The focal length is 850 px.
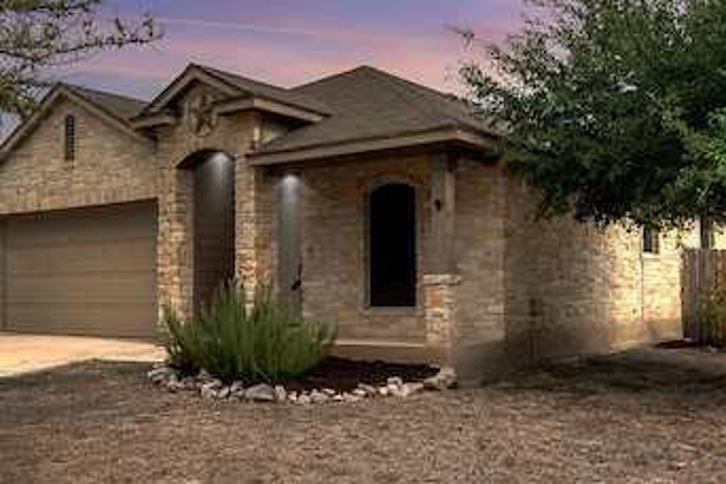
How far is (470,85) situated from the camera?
1167 cm

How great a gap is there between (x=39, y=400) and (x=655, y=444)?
7.17m

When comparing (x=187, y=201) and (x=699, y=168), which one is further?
(x=187, y=201)

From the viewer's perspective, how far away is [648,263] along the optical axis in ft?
57.4

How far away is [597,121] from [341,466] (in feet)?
18.4

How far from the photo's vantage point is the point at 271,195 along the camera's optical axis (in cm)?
1354

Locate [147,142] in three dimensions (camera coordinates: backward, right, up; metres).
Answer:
(-15.24, -3.90, 1.81)

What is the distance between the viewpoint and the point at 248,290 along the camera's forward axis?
13399 mm

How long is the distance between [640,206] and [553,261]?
352 cm

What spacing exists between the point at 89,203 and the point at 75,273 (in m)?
1.66

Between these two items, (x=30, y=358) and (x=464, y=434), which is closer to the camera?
(x=464, y=434)

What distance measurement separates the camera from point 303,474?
6.95 meters

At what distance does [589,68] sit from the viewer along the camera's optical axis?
10.3 metres

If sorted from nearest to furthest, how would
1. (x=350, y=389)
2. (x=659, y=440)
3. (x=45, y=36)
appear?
(x=45, y=36) < (x=659, y=440) < (x=350, y=389)

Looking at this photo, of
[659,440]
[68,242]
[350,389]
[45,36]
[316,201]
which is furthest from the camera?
[68,242]

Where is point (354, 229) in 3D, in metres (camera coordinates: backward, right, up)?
(-13.18, -0.13, 0.21)

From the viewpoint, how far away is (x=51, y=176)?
17.1 meters

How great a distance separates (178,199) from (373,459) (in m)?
8.24

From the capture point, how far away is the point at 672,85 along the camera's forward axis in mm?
9253

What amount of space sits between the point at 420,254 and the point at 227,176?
15.6 feet

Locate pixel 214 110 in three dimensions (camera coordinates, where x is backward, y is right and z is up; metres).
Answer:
(-13.61, -2.40, 2.14)

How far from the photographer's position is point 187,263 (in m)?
14.6

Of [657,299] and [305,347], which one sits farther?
[657,299]
